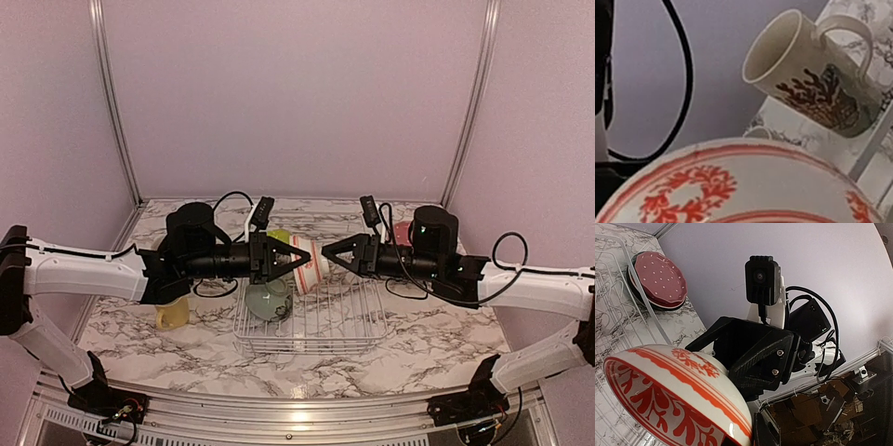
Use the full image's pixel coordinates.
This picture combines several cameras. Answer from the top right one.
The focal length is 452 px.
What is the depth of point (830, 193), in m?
0.125
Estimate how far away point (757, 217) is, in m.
0.111
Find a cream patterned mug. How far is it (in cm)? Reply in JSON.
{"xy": [815, 76], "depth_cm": 44.2}
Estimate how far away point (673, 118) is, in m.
0.753
